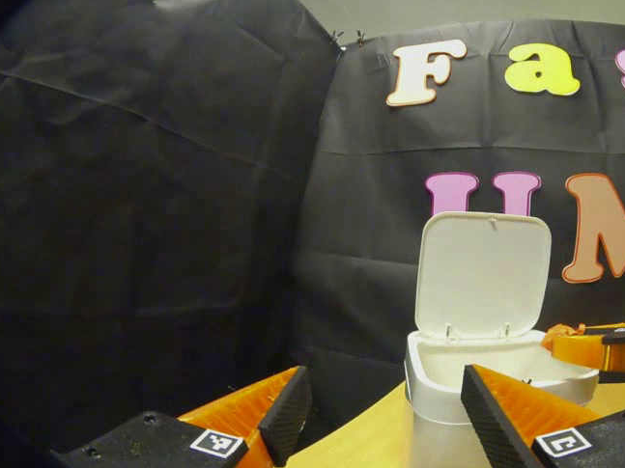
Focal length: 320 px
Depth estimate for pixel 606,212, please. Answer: 46.2 cm
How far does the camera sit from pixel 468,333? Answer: 35.8 cm
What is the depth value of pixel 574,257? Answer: 52.1 cm
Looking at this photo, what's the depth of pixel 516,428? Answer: 6.5 cm
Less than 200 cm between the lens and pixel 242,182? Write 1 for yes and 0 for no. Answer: 1
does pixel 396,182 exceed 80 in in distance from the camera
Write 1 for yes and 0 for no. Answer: 0
